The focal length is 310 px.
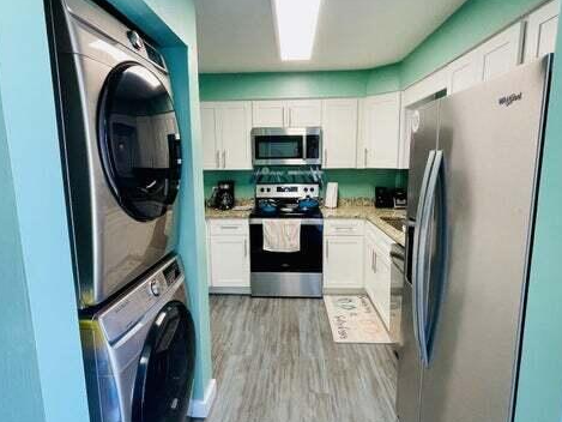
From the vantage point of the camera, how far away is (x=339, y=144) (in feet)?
11.4

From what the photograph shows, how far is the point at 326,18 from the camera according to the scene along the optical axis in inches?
83.8

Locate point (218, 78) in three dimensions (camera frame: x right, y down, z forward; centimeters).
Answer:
(-72, -152, 349)

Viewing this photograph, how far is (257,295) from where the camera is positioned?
3.37 m

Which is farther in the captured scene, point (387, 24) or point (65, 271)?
point (387, 24)

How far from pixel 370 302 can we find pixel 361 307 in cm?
13

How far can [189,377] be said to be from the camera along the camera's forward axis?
1.51 meters

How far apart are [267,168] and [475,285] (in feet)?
9.85

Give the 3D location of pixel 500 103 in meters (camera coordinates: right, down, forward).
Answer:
(0.62, -0.30, 0.86)

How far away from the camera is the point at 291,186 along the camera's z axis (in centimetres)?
375

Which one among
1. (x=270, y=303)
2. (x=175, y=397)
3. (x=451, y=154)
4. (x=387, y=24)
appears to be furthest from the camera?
(x=270, y=303)

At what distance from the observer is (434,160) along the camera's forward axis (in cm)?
116

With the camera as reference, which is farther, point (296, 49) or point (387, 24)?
point (296, 49)

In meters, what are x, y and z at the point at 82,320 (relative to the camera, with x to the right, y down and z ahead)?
(-0.59, 0.33, 0.92)

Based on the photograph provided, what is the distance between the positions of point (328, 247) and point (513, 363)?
246cm

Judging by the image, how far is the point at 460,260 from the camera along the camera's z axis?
104cm

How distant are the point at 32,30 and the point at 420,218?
123 cm

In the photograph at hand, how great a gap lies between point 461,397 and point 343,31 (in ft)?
7.95

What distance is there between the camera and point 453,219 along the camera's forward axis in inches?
42.5

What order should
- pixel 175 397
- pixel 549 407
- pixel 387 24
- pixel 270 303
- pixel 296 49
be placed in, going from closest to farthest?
1. pixel 549 407
2. pixel 175 397
3. pixel 387 24
4. pixel 296 49
5. pixel 270 303

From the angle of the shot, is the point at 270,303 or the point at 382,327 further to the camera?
the point at 270,303

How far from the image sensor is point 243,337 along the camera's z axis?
2627mm

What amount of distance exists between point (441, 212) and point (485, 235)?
0.74 ft
